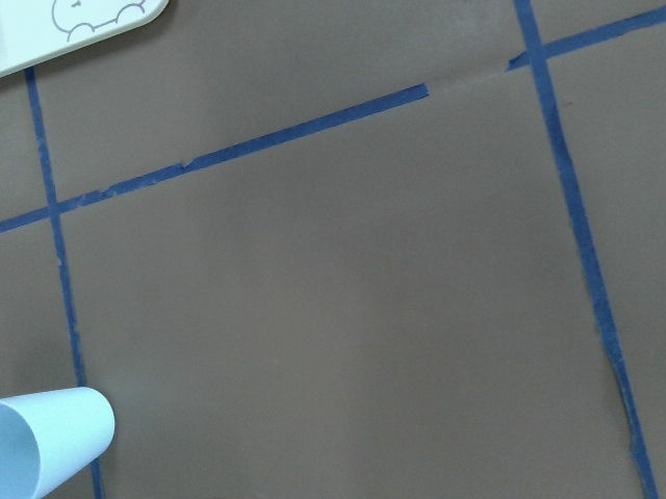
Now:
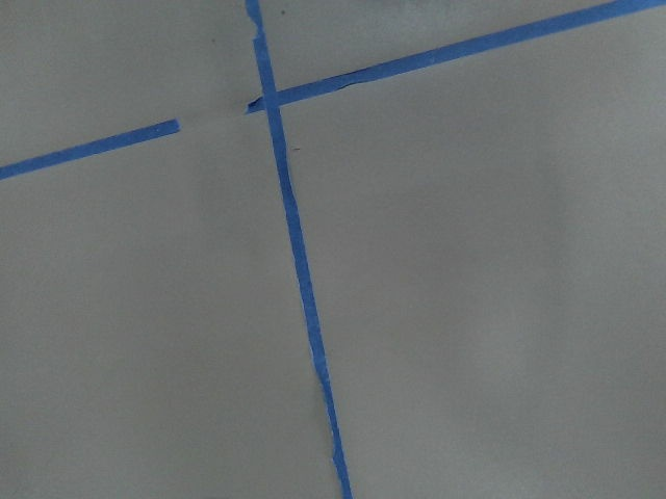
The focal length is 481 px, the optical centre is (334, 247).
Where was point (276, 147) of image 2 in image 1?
[544, 103]
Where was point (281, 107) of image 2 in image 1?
[548, 61]
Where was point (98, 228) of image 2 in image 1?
[336, 205]
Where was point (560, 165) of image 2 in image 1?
out of view
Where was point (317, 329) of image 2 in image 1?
[605, 301]
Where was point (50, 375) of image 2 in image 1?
[282, 368]
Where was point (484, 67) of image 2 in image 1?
out of view
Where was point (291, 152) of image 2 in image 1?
[563, 107]
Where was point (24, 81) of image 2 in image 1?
[252, 60]
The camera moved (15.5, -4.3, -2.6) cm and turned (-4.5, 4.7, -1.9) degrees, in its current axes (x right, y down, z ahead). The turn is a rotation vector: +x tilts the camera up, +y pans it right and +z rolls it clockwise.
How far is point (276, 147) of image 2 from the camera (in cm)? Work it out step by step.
Same point in image 1: (544, 103)
Lens distortion: small
With the camera's turn undone = (544, 103) rotated by (4.5, -4.7, 1.9) degrees = (508, 73)
Parallax in x = 508 − 276 = 232 px
Pixels from centre = 508 − 334 = 174 px
Depth = (focal length × move right − pixels from centre × move ahead) ÷ parallax = (481 × 15.5 − 174 × (-2.6)) ÷ 232 = (7455.5 − (-452.4)) ÷ 232 = 7907.9 ÷ 232 = 34.1 cm
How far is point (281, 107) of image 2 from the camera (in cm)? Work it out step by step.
Same point in image 1: (548, 61)
Lens distortion: small
With the camera's turn undone = (548, 61) rotated by (4.5, -4.7, 1.9) degrees = (515, 30)
Parallax in x = 515 − 281 = 234 px
Pixels from centre = 515 − 334 = 181 px
Depth = (focal length × move right − pixels from centre × move ahead) ÷ parallax = (481 × 15.5 − 181 × (-2.6)) ÷ 234 = (7455.5 − (-470.6)) ÷ 234 = 7926.1 ÷ 234 = 33.9 cm
